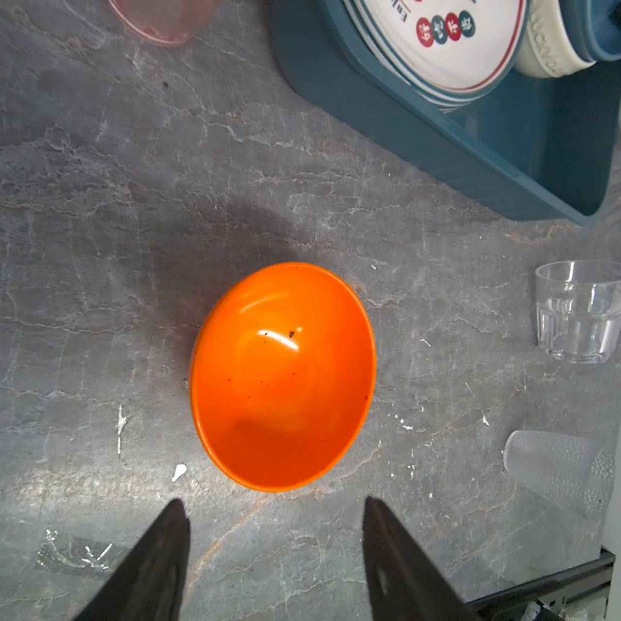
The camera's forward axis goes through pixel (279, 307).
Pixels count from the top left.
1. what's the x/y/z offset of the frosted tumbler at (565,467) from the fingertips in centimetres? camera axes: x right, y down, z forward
(28.6, 8.8, 24.8)
